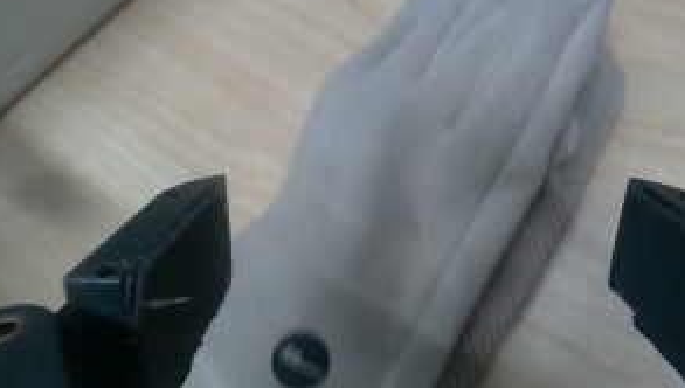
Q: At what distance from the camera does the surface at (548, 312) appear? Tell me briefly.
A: Measured from the camera, the surface at (548, 312) is 150 mm away.
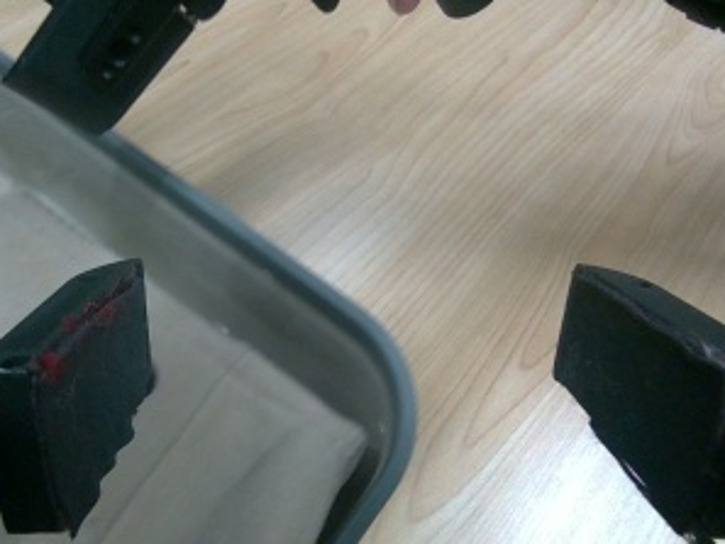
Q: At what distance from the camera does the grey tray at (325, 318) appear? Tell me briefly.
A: Measured from the camera, the grey tray at (325, 318) is 169 mm away.
